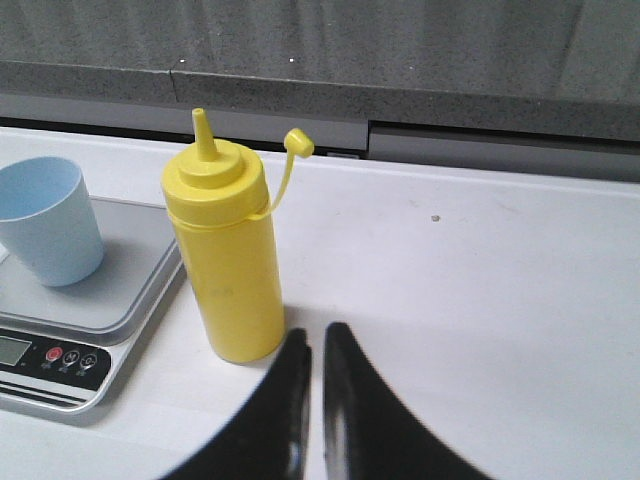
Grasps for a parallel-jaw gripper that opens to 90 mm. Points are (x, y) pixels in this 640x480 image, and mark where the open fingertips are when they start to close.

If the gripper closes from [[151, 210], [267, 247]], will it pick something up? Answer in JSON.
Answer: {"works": false, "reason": "slips"}

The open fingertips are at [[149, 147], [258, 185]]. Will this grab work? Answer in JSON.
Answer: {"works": true}

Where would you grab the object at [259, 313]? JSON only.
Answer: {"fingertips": [[140, 173], [270, 142]]}

